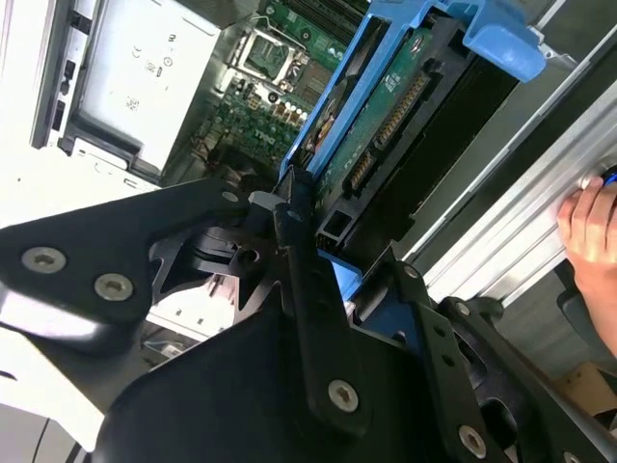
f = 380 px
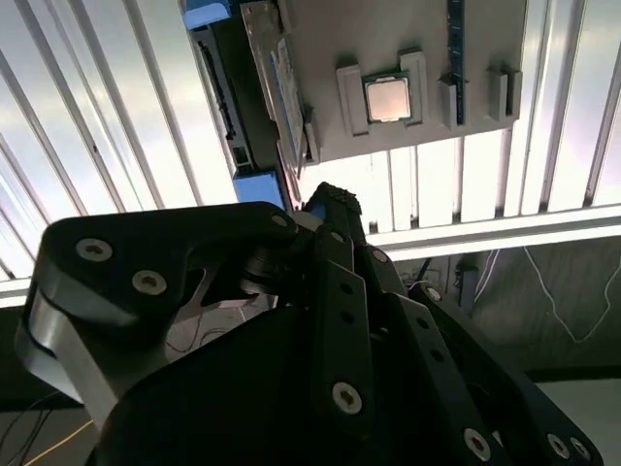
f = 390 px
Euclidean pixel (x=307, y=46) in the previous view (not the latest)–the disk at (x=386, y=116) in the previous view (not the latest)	0.33 m.
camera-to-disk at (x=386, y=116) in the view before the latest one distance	0.11 m.
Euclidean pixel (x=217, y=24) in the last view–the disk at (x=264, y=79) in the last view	0.03 m.
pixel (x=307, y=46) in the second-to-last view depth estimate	0.40 m.
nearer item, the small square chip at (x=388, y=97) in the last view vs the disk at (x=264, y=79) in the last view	The disk.
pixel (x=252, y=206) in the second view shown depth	0.11 m.
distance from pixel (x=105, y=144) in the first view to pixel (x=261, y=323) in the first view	0.30 m.
